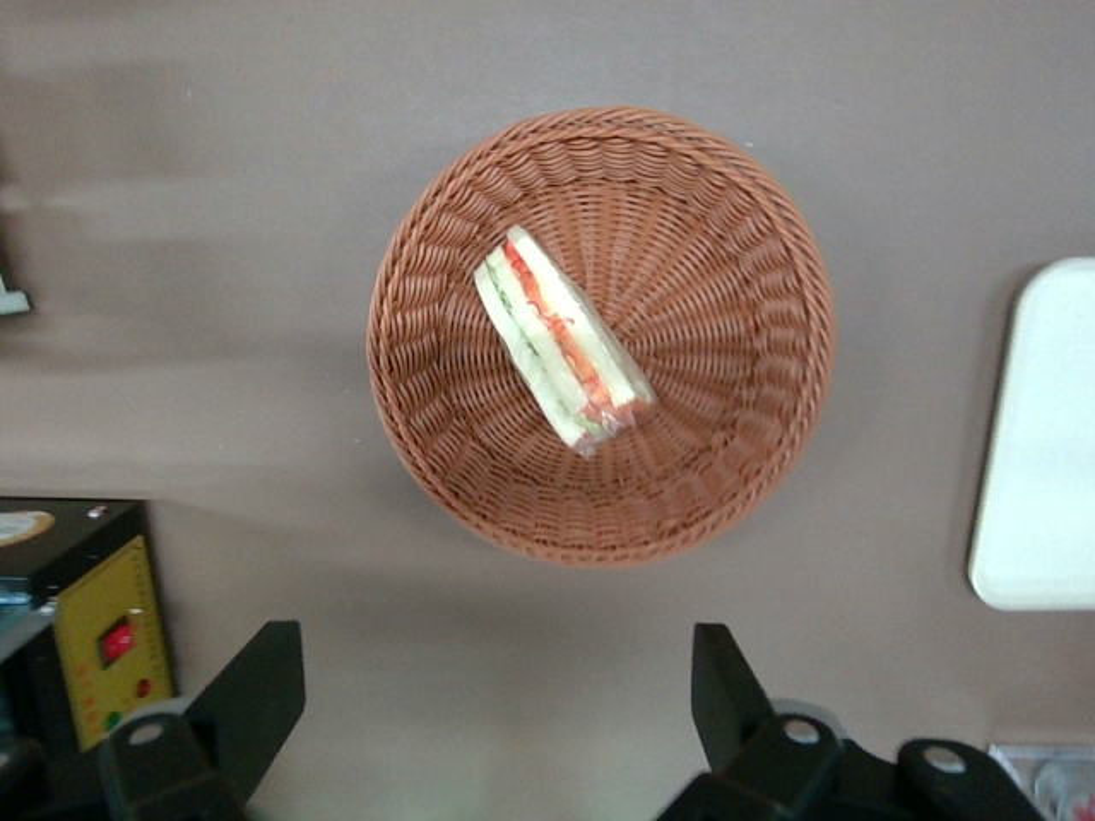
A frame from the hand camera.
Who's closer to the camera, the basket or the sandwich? The sandwich, I think.
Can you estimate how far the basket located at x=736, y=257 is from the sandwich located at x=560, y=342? approx 150 millimetres
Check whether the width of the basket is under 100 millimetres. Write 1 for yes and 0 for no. 0
